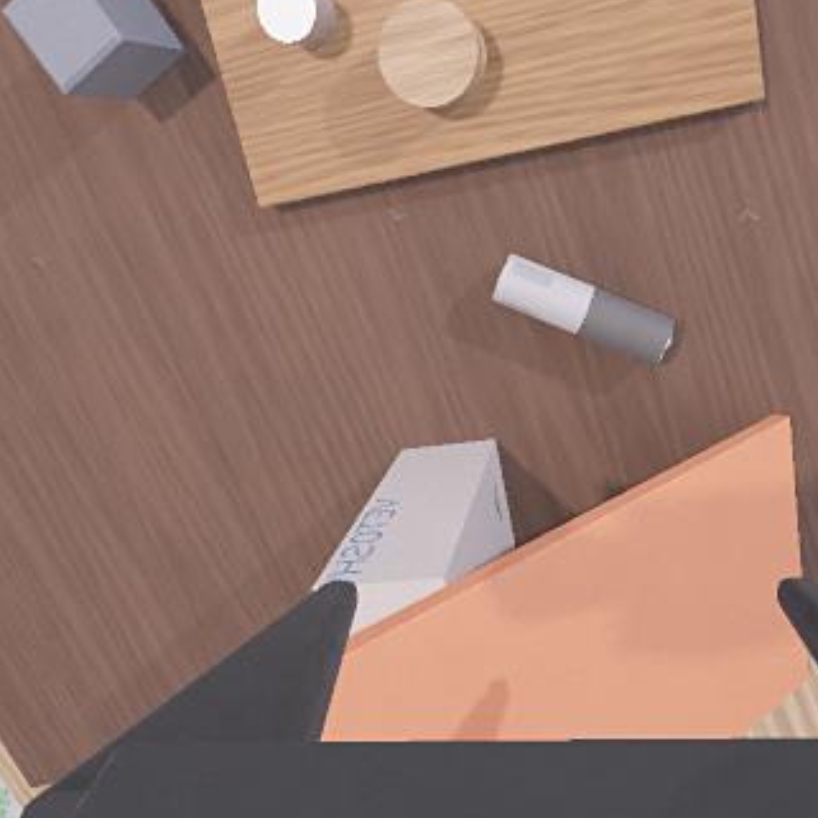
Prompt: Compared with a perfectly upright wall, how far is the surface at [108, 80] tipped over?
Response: 0 deg.

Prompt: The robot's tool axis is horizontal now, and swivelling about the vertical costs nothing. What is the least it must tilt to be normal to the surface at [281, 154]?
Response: 90 deg.

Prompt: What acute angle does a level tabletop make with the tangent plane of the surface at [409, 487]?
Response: 90 deg.

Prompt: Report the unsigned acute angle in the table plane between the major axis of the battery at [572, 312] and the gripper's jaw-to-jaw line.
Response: 21 deg.

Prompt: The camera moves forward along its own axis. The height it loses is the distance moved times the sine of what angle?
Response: 65 deg.

